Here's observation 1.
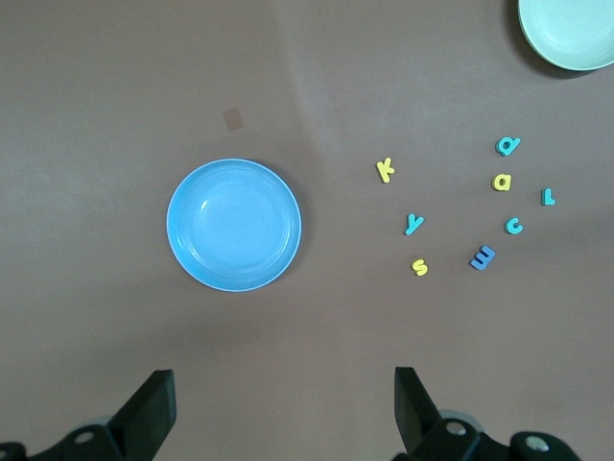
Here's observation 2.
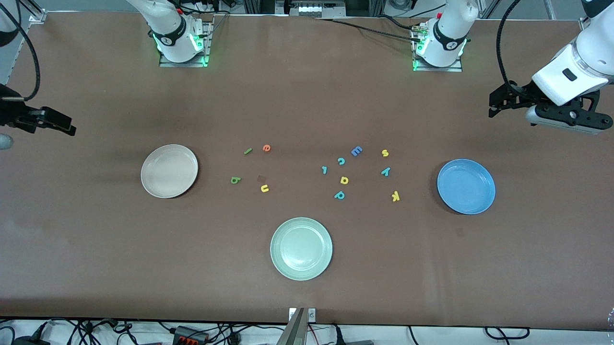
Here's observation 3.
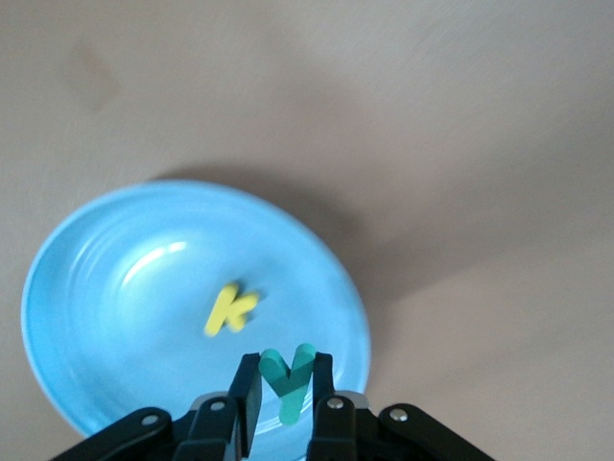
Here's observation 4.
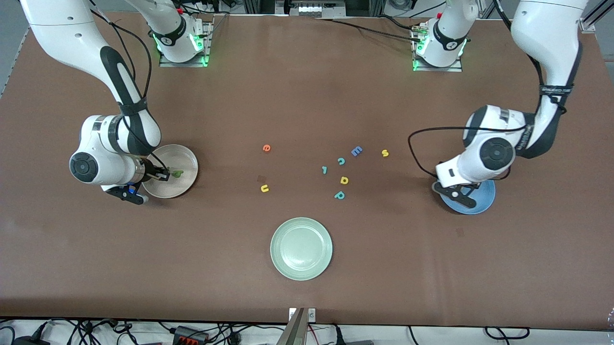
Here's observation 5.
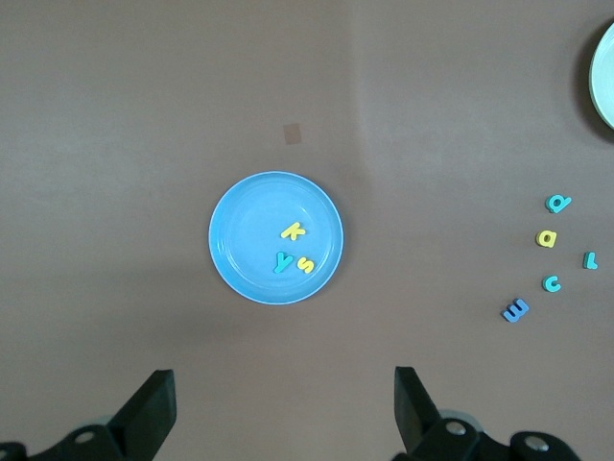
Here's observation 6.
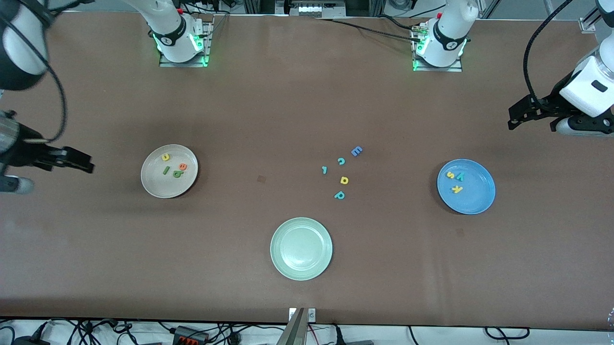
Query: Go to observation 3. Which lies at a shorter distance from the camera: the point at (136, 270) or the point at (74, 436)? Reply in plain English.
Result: The point at (136, 270).
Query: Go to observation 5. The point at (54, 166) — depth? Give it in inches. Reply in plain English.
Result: The camera is 22.1 in from the point at (54, 166).
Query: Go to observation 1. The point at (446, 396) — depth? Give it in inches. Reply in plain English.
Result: Maybe 24.6 in.
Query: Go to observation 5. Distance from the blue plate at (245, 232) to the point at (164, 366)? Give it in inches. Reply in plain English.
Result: It's about 10.1 in.
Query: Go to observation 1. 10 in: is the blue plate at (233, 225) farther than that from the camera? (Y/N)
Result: Y
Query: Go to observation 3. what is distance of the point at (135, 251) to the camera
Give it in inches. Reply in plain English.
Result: It's 8.3 in away.
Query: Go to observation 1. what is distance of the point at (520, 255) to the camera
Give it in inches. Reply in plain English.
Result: The point at (520, 255) sits about 23.3 in away.
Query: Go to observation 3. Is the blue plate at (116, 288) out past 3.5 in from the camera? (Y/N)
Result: Y
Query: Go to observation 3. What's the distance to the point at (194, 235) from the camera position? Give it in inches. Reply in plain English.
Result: Roughly 8.1 in.
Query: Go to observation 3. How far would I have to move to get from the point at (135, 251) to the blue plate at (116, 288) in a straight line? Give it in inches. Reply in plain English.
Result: Estimated: 1.1 in.
